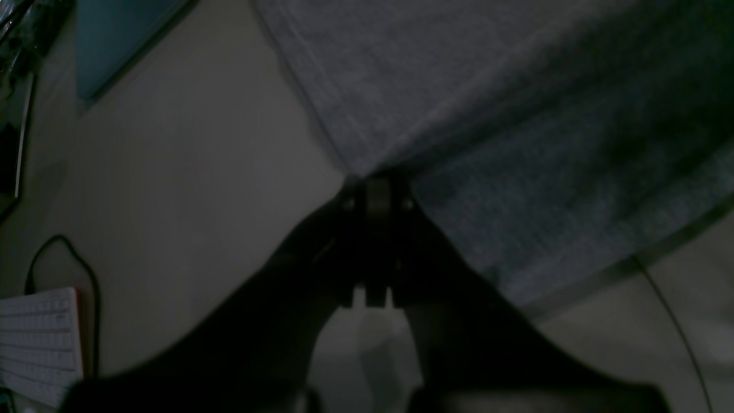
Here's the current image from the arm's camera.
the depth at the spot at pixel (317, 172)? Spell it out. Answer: Twenty-three centimetres.
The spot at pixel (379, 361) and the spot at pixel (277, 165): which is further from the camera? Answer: The spot at pixel (277, 165).
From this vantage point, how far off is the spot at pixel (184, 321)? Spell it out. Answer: Twenty-six centimetres.
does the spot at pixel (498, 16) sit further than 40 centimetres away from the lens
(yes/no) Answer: No.
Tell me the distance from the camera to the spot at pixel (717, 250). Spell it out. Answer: Fourteen centimetres.
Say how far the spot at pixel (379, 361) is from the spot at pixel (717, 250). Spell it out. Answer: Seventeen centimetres.
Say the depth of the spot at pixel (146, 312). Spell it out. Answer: Twenty-eight centimetres.
